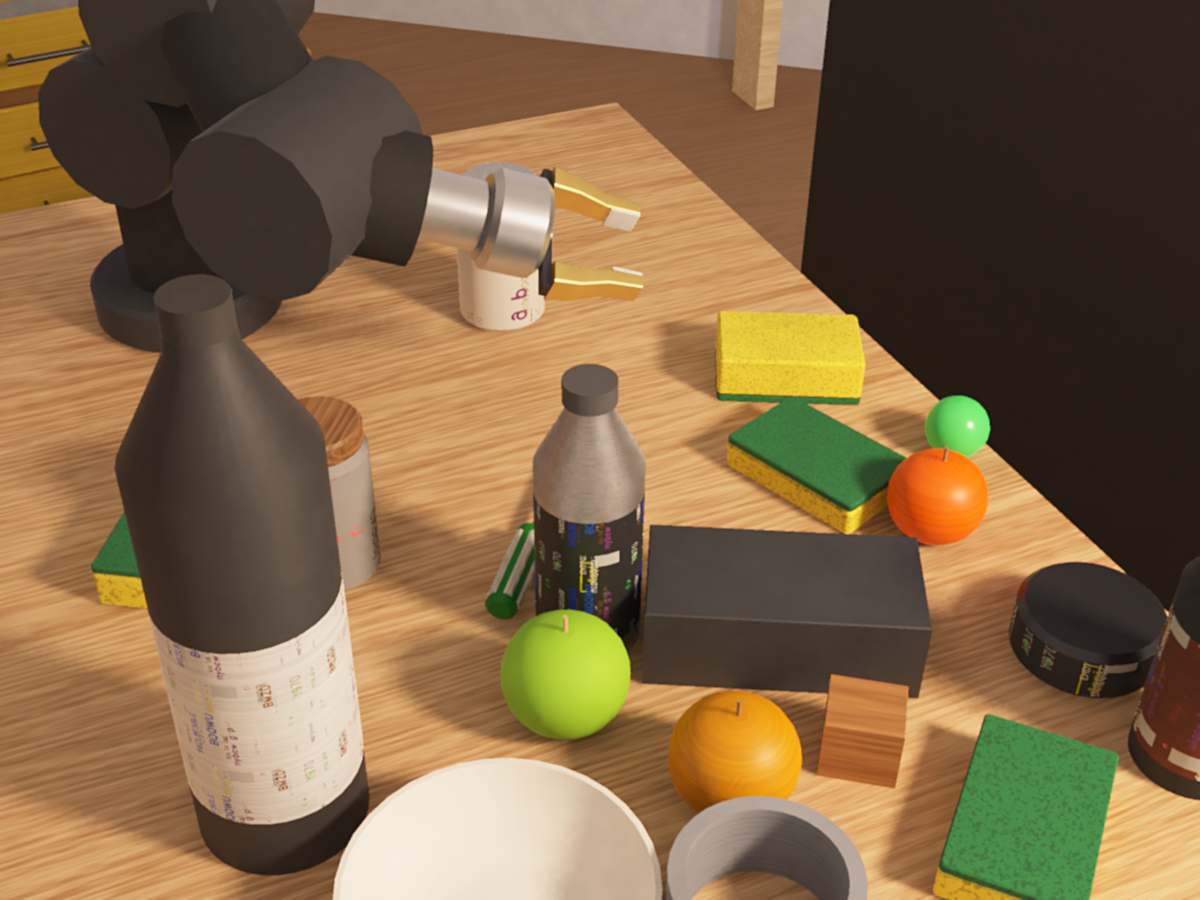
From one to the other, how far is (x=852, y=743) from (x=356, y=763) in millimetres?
255

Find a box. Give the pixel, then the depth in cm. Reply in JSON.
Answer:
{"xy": [783, 609], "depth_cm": 81.9}

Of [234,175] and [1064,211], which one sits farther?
[1064,211]

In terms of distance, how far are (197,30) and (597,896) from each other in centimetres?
57.3

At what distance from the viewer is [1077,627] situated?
84.0 cm

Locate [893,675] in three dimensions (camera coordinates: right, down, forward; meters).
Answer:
(0.164, 0.126, 0.832)

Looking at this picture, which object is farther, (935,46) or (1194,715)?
(935,46)

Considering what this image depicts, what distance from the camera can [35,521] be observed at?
37.66 inches

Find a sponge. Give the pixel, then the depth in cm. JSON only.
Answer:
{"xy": [815, 463], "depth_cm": 97.3}

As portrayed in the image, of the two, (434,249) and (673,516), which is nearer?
(673,516)

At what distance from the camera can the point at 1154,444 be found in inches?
48.78

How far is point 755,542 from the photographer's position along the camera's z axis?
864 millimetres

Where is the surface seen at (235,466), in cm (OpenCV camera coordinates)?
(-14.7, 0.7, 60.1)

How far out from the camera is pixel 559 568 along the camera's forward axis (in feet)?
2.693

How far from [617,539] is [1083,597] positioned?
27.7 centimetres

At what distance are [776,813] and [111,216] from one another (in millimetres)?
842

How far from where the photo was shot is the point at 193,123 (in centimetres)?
102.2

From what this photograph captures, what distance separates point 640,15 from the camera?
3.438 m

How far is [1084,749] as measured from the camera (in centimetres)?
78.0
